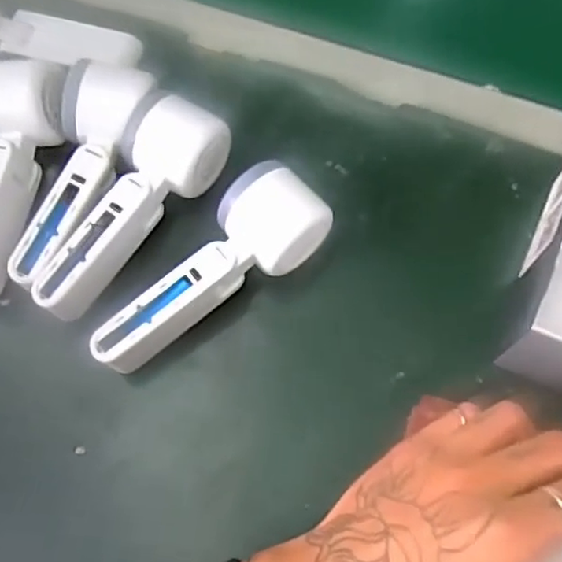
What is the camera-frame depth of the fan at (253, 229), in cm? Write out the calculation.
Edges: (302, 180), (121, 374)
Actual size across the view ≈ 16.5 cm
Size in pixels = sqrt((302 - 121)^2 + (374 - 180)^2) = 265 px
Focal length ≈ 620 px
Depth = focal length * actual size / size in pixels = 620 * 16.5 / 265 = 38.6 cm
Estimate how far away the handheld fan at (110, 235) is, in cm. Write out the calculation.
Edges: (208, 111), (43, 309)
Actual size across the view ≈ 16.9 cm
Size in pixels = sqrt((208 - 43)^2 + (309 - 111)^2) = 258 px
Depth = focal length * actual size / size in pixels = 620 * 16.9 / 258 = 40.6 cm
